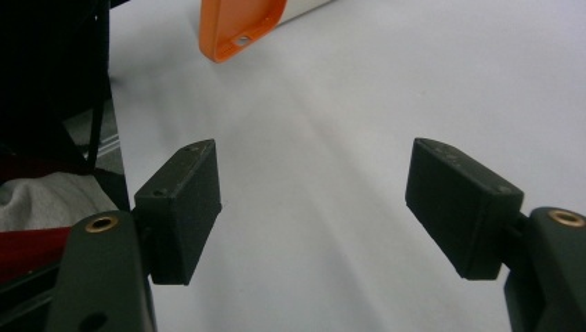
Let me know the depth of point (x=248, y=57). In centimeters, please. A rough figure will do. About 32 centimetres
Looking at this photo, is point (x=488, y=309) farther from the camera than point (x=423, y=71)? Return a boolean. False
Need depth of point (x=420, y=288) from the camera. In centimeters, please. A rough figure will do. About 16 centimetres
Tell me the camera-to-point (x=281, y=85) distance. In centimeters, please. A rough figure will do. About 28 centimetres
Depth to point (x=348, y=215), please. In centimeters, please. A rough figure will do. About 20 centimetres
